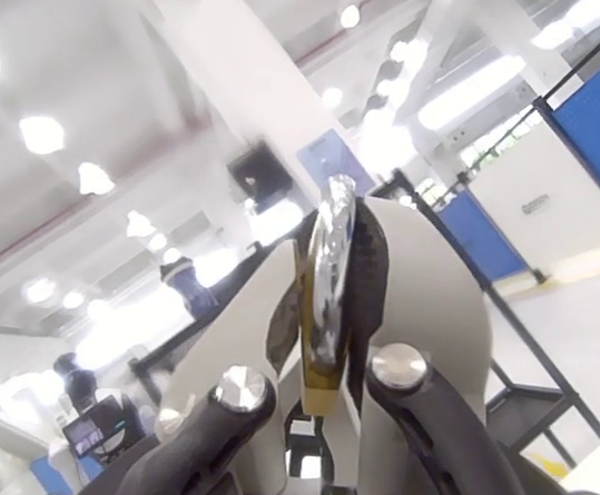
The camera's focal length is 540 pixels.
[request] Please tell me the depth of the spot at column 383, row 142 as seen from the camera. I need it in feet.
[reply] The spot at column 383, row 142 lies at roughly 18.9 feet from the camera.
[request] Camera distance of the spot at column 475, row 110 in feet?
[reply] The scene depth at the spot at column 475, row 110 is 18.0 feet.
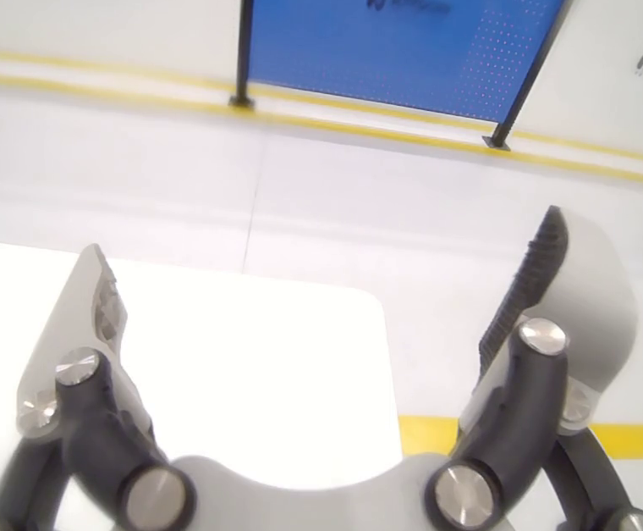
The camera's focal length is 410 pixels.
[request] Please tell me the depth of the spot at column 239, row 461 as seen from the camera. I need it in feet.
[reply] The spot at column 239, row 461 lies at roughly 1.2 feet from the camera.
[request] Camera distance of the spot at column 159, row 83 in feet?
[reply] The scene depth at the spot at column 159, row 83 is 6.6 feet.
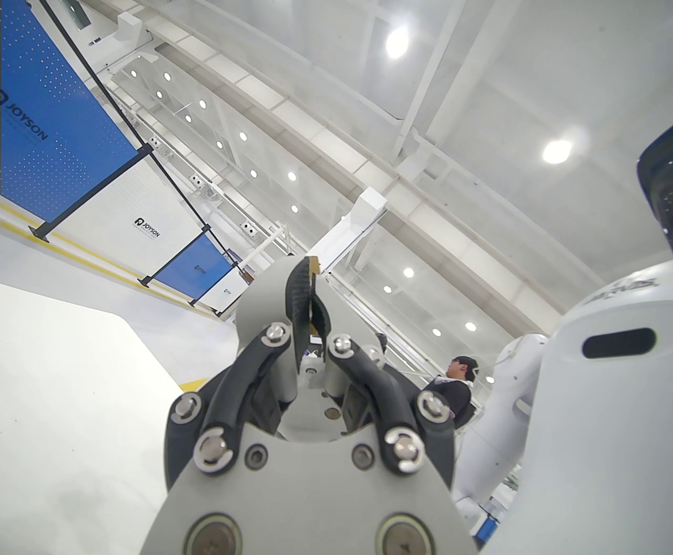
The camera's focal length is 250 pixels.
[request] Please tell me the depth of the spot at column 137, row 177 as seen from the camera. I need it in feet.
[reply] The spot at column 137, row 177 lies at roughly 7.3 feet from the camera.
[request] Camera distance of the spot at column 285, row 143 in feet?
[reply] The scene depth at the spot at column 285, row 143 is 17.9 feet.
